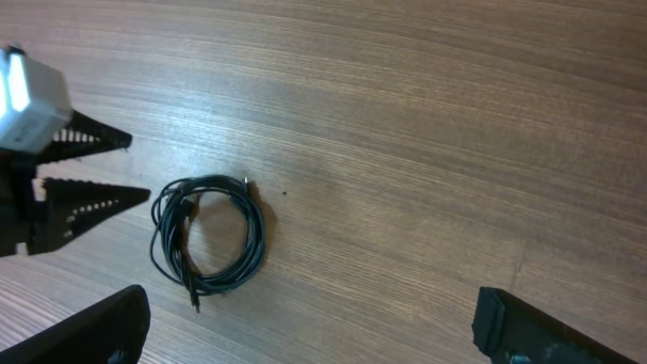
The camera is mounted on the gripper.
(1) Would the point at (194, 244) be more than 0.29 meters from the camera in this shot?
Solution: yes
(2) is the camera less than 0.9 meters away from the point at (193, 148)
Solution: yes
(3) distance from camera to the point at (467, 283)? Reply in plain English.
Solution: I'd say 0.326 meters.
